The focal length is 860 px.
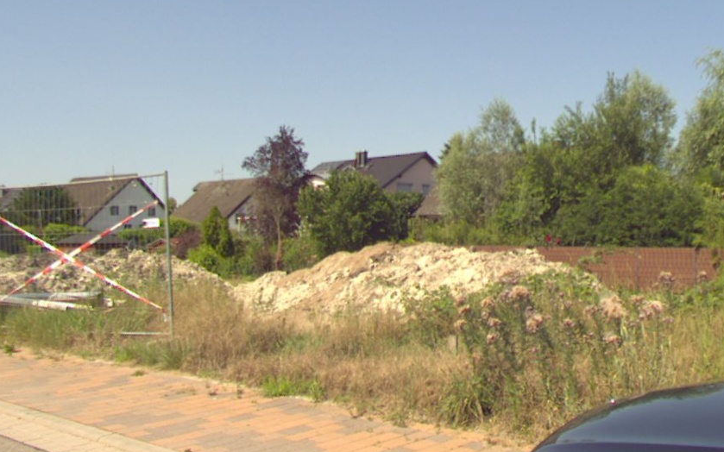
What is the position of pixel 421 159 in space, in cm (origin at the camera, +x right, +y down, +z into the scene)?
(558, -599, 7884)

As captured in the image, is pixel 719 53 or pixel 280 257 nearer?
pixel 719 53

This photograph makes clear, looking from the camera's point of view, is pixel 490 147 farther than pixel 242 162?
No

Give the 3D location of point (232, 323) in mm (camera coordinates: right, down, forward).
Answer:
(-1357, 1011, 9298)

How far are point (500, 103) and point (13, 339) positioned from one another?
35.3 m

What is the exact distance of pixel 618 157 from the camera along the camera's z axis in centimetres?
3903

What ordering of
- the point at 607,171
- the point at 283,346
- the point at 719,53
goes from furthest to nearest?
the point at 607,171 → the point at 719,53 → the point at 283,346

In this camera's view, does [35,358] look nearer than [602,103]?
Yes

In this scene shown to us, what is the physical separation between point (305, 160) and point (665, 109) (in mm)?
22339

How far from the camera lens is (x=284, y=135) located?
53.6 metres

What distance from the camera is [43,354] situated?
33.8 ft

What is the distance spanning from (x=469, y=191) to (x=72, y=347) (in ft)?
111

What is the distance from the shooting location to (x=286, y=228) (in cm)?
5614

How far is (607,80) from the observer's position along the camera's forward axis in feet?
130

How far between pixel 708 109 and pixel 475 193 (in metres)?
12.1

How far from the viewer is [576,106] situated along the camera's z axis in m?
41.5

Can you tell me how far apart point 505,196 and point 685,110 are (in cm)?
919

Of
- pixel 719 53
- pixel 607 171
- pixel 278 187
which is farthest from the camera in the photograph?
pixel 278 187

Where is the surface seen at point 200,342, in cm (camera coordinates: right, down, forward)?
(-167, 118, 920)

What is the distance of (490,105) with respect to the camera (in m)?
43.4

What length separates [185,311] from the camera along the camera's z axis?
11.3m

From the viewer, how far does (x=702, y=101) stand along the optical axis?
122 feet

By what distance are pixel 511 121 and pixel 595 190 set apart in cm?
721
